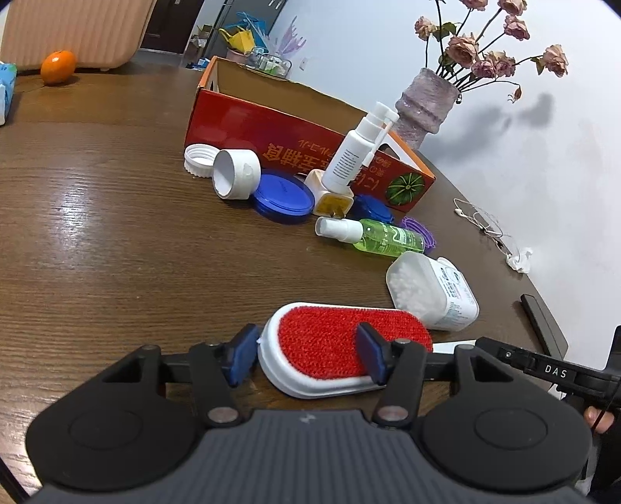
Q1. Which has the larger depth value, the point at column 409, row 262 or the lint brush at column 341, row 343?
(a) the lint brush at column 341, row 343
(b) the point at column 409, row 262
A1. (b) the point at column 409, row 262

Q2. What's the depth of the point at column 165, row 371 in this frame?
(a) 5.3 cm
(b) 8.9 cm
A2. (b) 8.9 cm

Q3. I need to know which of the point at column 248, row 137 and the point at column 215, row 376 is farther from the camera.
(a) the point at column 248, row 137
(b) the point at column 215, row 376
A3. (a) the point at column 248, row 137

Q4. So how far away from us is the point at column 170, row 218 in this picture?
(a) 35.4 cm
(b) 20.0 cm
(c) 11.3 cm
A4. (b) 20.0 cm

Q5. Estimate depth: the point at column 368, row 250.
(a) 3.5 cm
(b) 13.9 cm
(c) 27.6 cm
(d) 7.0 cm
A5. (c) 27.6 cm

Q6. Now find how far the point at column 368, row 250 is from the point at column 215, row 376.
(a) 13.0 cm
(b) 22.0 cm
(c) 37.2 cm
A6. (b) 22.0 cm

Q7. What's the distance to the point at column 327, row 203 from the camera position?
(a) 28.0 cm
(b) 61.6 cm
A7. (a) 28.0 cm

